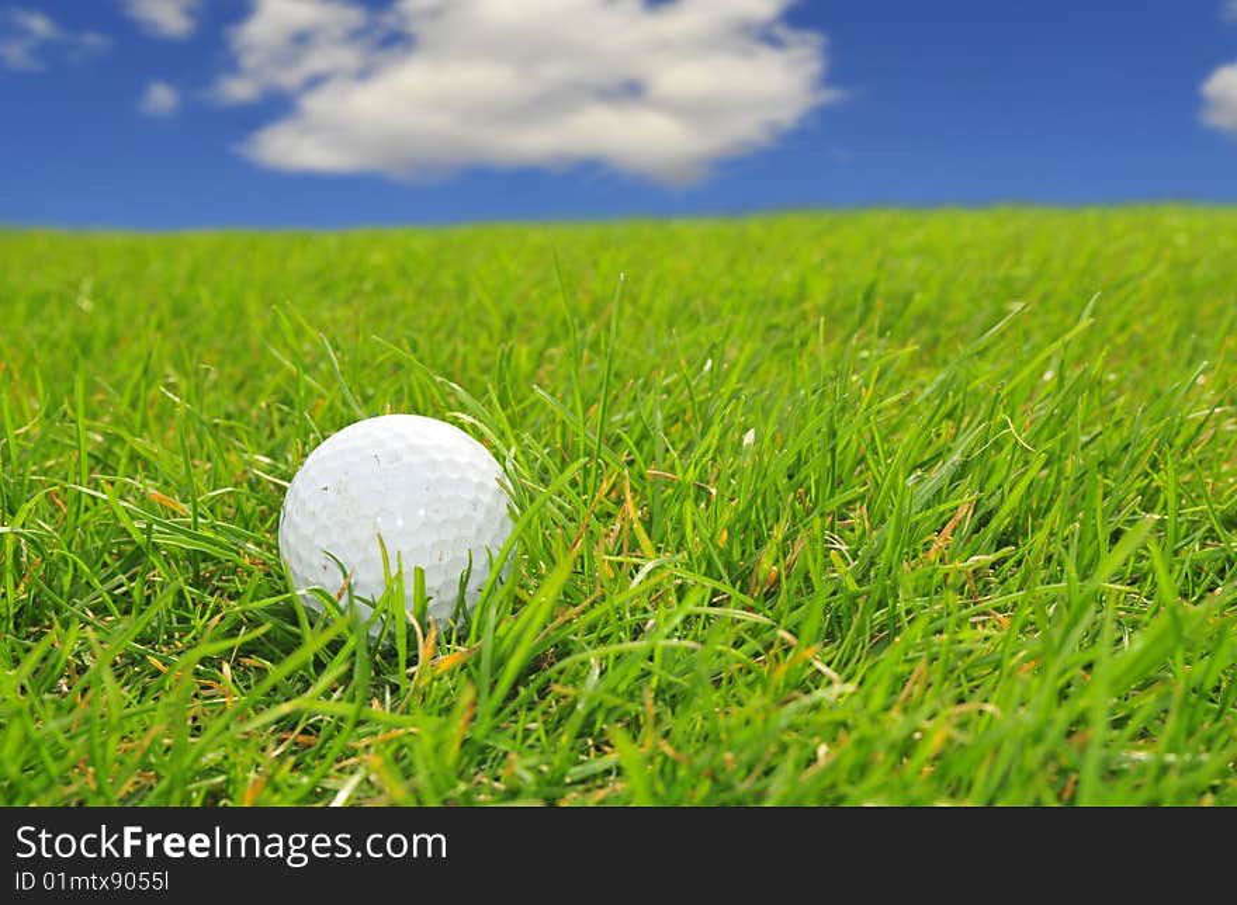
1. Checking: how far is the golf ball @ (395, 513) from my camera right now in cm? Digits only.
22.2
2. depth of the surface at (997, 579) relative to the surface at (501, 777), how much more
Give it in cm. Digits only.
4.1
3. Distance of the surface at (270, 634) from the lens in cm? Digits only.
23.2
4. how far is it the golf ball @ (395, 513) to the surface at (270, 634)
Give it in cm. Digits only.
3.7
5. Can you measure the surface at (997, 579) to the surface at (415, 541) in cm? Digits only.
11.4
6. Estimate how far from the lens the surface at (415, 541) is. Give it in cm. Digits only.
22.0
